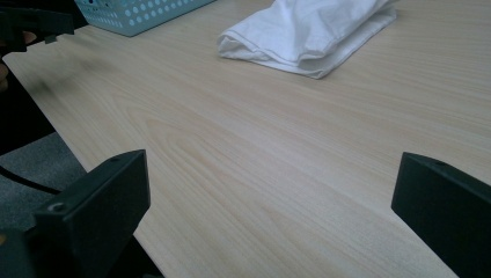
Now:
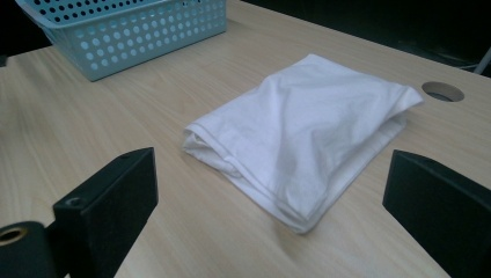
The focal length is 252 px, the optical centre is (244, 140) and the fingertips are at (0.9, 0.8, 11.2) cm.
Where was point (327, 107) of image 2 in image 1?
[327, 0]
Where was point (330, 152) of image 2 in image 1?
[335, 26]
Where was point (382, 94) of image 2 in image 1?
out of view
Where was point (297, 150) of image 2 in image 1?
[308, 22]
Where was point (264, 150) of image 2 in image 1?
[283, 38]
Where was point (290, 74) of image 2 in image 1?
out of view
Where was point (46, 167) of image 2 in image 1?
[117, 82]
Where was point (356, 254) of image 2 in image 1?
[364, 81]
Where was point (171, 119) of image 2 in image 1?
[204, 45]
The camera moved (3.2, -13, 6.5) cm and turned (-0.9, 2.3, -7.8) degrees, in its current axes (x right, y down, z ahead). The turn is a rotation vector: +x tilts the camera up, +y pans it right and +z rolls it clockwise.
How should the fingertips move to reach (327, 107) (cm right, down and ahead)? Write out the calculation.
In image 1: (327, 0)
Lens distortion: small
Corrected for the turn = (327, 0) rotated by (0.9, -2.3, 7.8) degrees = (335, 9)
Disparity in y = 9 - 107 = -98 px
Pixels from centre = 9 - 140 = -131 px
Depth = (focal length * move down - pixels from centre * move ahead) / disparity = (252 * (-13) - (-131) * 6.5) / (-98) = (-3276 - (-851.5)) / (-98) = -2424.5 / (-98) = 24.7 cm
Right of the camera = (x - centre x) * depth / focal length = (327 - 244) * 24.7 / 252 = 8.1 cm
Down from the camera = (y - centre y) * depth / focal length = (107 - 140) * 24.7 / 252 = -3.2 cm
From the fingertips = (right, down, depth) - fingertips = (8.1, -3.2, 24.7) - (0.9, 0.8, 11.2) = (7.2, -4.0, 13.5) cm
Between the fingers? no
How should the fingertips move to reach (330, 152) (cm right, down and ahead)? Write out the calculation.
In image 1: (335, 26)
Lens distortion: small
Corrected for the turn = (335, 26) rotated by (0.9, -2.3, 7.8) degrees = (339, 36)
Disparity in y = 36 - 152 = -116 px
Pixels from centre = 36 - 140 = -104 px
Depth = (focal length * move down - pixels from centre * move ahead) / disparity = (252 * (-13) - (-104) * 6.5) / (-116) = (-3276 - (-676)) / (-116) = -2600 / (-116) = 22.4 cm
Right of the camera = (x - centre x) * depth / focal length = (330 - 244) * 22.4 / 252 = 7.6 cm
Down from the camera = (y - centre y) * depth / focal length = (152 - 140) * 22.4 / 252 = 1.1 cm
From the fingertips = (right, down, depth) - fingertips = (7.6, 1.1, 22.4) - (0.9, 0.8, 11.2) = (6.7, 0.3, 11.2) cm
Between the fingers? no
